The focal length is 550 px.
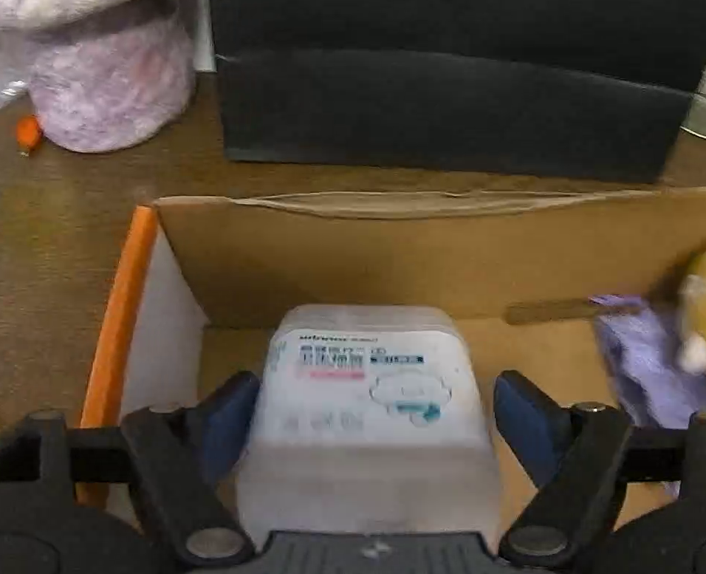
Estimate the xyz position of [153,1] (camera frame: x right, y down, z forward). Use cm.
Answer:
(-11.1, -15.2, 25.8)

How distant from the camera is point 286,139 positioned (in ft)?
0.935

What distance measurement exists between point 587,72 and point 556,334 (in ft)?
0.431

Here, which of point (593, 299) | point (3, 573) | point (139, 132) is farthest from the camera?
point (139, 132)

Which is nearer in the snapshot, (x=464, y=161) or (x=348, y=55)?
(x=348, y=55)

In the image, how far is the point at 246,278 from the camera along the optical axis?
200 millimetres

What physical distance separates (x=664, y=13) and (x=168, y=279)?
0.246 metres

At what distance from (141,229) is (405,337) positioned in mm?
89

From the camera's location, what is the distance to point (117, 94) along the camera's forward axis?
0.904ft

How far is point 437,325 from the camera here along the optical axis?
0.556 ft

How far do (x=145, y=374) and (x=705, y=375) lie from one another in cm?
20.6

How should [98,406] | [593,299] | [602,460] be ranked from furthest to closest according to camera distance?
[593,299]
[98,406]
[602,460]

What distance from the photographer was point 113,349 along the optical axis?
13.9 centimetres

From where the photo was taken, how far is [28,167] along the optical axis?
0.976 feet

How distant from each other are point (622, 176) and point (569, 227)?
0.430 feet

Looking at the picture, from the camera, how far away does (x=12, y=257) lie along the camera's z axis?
25.3cm

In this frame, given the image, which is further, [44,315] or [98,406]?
[44,315]

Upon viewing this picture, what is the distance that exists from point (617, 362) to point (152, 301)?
17.4 centimetres

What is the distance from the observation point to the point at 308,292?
0.685 ft

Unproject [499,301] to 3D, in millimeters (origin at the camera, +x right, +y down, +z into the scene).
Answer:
(60, 6, 221)

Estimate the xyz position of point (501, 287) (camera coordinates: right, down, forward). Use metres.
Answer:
(0.059, 0.001, 0.214)

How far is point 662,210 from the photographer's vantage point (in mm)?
183

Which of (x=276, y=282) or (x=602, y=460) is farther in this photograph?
(x=276, y=282)
